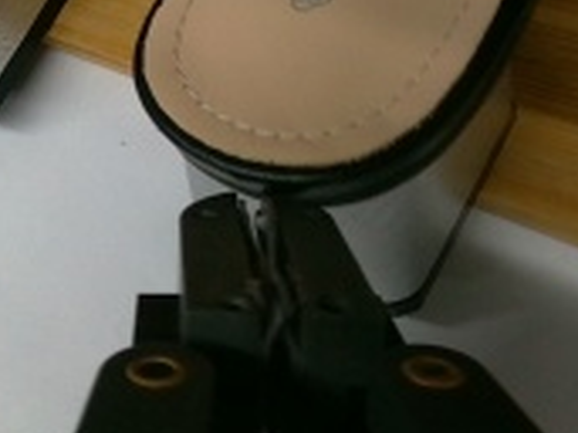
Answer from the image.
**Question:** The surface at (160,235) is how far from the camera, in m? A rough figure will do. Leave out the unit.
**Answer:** 0.17

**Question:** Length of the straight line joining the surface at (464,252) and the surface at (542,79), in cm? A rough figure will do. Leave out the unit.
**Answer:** 4

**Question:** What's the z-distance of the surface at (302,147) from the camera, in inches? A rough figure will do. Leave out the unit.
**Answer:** 4

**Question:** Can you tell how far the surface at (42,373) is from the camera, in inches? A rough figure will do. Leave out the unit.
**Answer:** 6

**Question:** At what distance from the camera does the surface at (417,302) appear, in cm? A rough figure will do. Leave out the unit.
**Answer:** 15

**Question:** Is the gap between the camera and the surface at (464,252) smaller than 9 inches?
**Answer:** Yep

